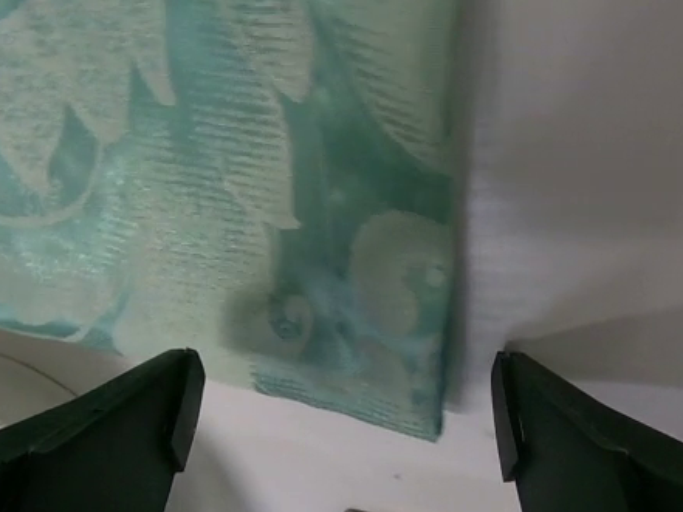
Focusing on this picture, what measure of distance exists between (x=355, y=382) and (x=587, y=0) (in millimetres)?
109

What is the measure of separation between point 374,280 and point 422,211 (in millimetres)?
24

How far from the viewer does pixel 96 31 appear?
129mm

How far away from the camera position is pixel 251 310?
0.163 metres

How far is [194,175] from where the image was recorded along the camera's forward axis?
14.2cm

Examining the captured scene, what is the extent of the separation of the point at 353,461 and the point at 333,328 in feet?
0.215

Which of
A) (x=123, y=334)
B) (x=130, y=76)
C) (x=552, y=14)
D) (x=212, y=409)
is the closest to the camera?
(x=552, y=14)

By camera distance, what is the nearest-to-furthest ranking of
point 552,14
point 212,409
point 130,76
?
point 552,14
point 130,76
point 212,409

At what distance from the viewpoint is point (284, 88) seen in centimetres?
11.9

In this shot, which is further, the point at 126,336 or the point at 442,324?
the point at 126,336

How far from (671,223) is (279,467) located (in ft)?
0.543

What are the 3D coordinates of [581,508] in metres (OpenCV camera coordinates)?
(0.037, 0.039, 0.090)

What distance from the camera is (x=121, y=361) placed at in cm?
21.9

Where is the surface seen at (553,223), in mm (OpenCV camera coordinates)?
(40, -6, 113)

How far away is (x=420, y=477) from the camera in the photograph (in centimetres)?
18.7

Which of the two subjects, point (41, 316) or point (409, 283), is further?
point (41, 316)

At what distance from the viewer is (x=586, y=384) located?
13.1cm

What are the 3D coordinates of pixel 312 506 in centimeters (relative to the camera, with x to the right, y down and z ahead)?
(-1.1, 9.7, 23.0)

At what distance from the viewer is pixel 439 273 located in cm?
13.1

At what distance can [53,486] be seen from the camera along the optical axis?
3.39 inches

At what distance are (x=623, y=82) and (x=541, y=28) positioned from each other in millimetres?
15

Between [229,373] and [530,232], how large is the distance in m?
0.104
